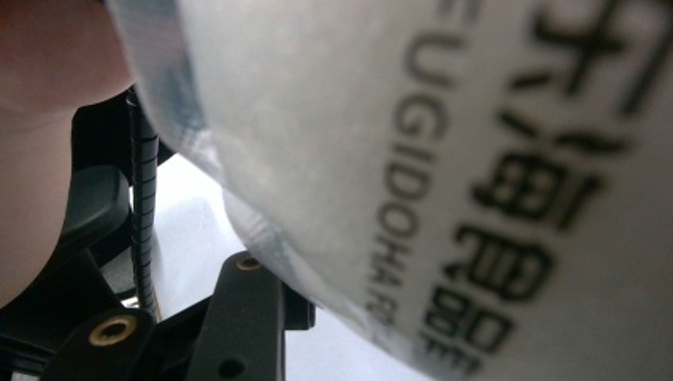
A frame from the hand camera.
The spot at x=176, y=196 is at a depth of 38.1 cm.
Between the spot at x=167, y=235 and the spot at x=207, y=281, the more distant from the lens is the spot at x=167, y=235.
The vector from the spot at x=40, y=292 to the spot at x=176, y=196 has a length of 14.4 cm.
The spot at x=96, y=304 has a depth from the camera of 31.2 cm.
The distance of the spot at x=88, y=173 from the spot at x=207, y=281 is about 13.9 cm.
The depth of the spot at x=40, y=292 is 27.3 cm.
